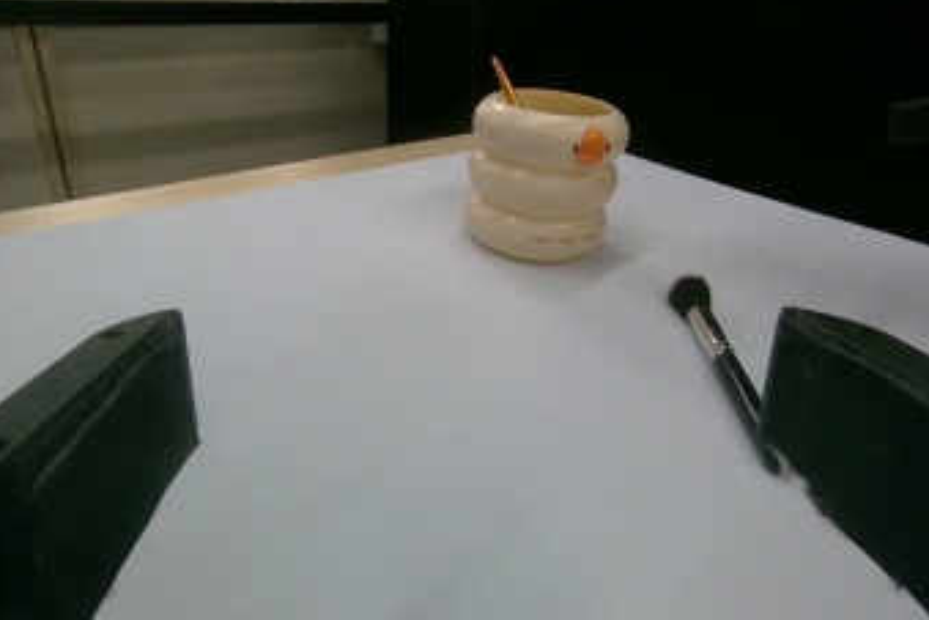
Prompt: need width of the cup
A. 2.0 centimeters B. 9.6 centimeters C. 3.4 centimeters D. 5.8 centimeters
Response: B

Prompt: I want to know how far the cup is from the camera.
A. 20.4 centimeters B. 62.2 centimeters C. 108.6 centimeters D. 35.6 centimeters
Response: D

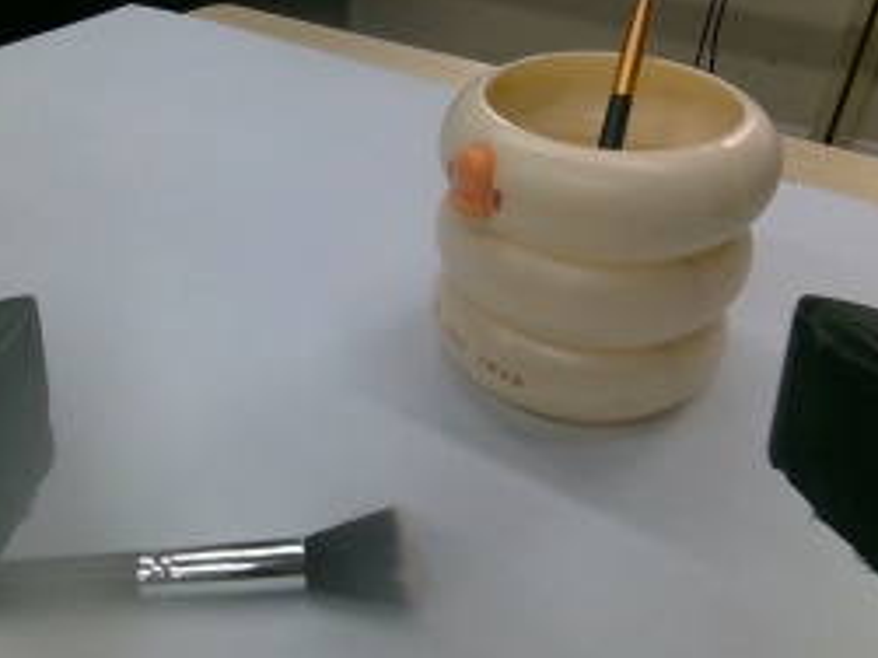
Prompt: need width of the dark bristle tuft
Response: 2.6 centimeters

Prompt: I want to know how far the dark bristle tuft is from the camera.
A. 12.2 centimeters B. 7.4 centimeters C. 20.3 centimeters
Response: C

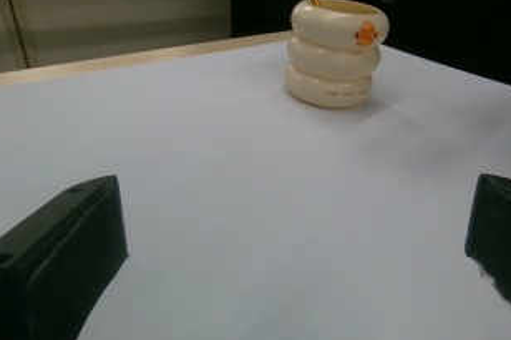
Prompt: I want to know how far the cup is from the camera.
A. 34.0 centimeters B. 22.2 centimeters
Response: A

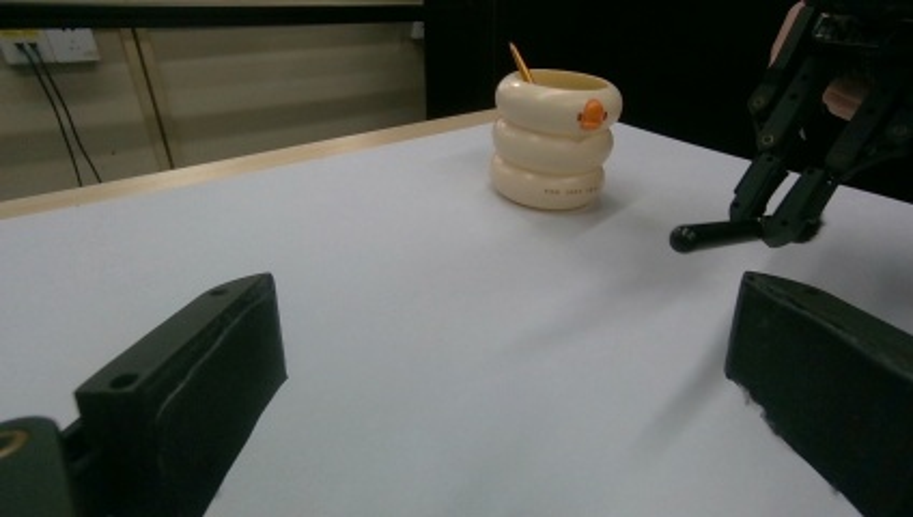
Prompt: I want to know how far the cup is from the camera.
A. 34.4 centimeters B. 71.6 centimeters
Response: A

